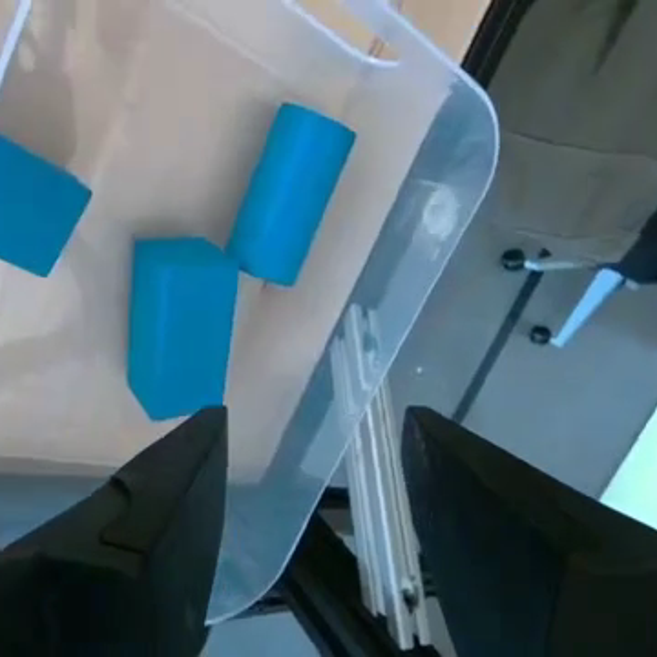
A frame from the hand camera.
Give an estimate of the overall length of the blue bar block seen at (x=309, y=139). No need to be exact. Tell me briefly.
6 cm end to end.
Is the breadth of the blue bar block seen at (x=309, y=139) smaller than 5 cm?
Yep
